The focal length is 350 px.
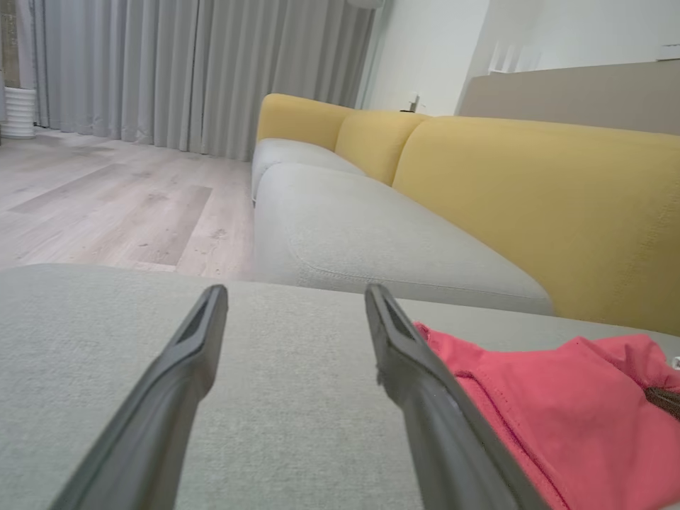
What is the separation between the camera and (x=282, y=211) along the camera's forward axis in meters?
0.852

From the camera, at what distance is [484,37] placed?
174.0 centimetres

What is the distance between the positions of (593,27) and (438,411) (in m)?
1.972

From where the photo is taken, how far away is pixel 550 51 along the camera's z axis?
168.7 cm

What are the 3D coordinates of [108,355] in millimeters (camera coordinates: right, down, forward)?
(-167, 73, 227)

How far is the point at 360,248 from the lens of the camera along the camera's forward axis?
2.135ft

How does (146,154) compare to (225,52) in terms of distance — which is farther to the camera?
(225,52)

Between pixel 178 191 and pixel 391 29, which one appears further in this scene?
pixel 391 29

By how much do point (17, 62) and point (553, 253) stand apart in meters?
3.415

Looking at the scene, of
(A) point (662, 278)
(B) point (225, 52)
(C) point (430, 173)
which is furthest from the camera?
(B) point (225, 52)

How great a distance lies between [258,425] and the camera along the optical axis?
20.5 cm

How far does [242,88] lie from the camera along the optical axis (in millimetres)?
3275

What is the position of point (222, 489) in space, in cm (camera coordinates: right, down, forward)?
(-5.9, 12.0, 16.4)

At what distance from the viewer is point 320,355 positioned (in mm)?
286

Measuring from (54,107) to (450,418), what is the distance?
411.9 cm

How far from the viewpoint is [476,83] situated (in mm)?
1740

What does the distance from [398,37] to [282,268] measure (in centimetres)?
275.6

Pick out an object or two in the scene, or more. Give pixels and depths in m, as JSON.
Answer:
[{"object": "garment", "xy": [550, 411], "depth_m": 0.234}, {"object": "yellow backrest", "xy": [550, 198], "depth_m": 0.844}]
